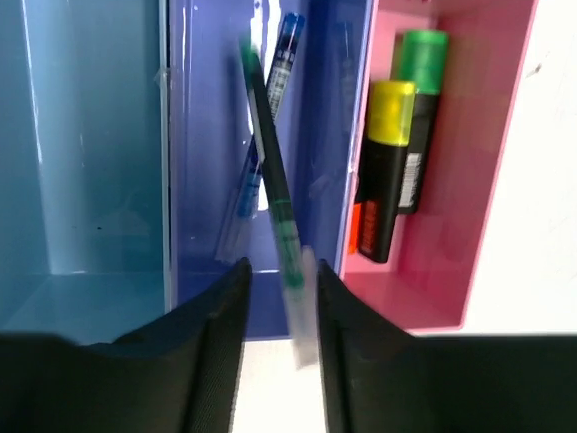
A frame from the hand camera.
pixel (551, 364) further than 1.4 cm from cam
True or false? true
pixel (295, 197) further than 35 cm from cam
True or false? false
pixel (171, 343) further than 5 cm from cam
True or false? true
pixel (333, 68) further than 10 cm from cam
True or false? true
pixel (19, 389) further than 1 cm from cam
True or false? true
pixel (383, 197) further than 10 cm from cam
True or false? true
